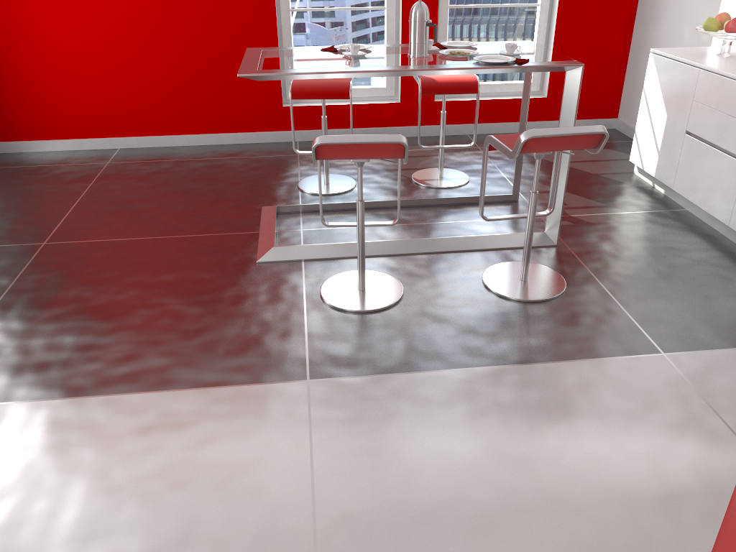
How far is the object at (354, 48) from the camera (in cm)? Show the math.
Edges: (337, 49), (370, 49)
True size ≈ 18.8 cm
Apparent size = 370 - 337 = 33 px
Focal length ≈ 640 px
Distance = focal length · true size / apparent size = 640 · 18.8 / 33 = 364.6 cm
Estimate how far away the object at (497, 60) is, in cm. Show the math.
Edges: (474, 59), (515, 59)
True size ≈ 20.9 cm
Apparent size = 515 - 474 = 41 px
Distance = focal length · true size / apparent size = 640 · 20.9 / 41 = 326.2 cm
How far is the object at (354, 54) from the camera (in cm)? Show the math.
Edges: (342, 54), (366, 54)
True size ≈ 12.7 cm
Apparent size = 366 - 342 = 24 px
Distance = focal length · true size / apparent size = 640 · 12.7 / 24 = 338.7 cm
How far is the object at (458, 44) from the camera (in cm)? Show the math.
Edges: (440, 44), (476, 45)
True size ≈ 21.1 cm
Apparent size = √((476 - 440)² + (45 - 44)²) = 36 px
Distance = focal length · true size / apparent size = 640 · 21.1 / 36 = 375.1 cm
